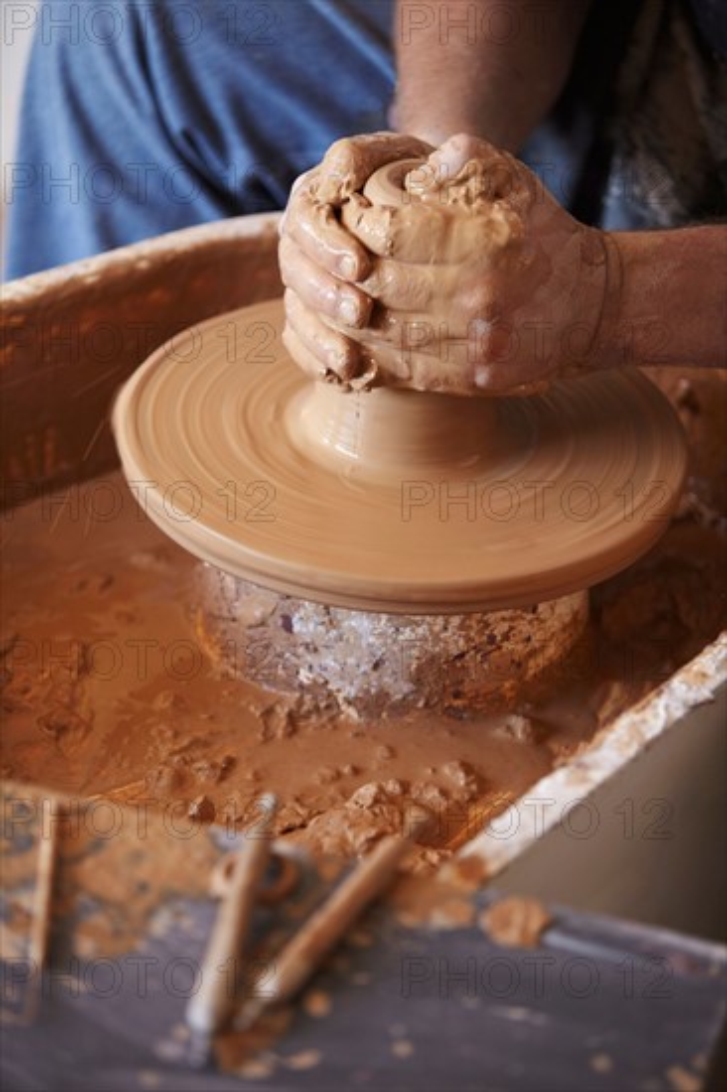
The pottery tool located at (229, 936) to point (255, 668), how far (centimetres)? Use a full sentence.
Going straight from the pottery tool located at (229, 936) to point (255, 668) covers 40.2 cm.
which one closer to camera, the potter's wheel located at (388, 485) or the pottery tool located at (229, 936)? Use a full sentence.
Of the potter's wheel located at (388, 485) and the pottery tool located at (229, 936), the lower depth value goes to the pottery tool.
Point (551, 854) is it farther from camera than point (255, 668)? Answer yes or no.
no
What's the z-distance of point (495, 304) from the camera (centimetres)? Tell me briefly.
In camera coordinates, point (495, 304) has a depth of 103.3 cm.
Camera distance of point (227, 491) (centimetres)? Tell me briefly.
The distance from the camera to point (227, 491) is 111.3 cm.
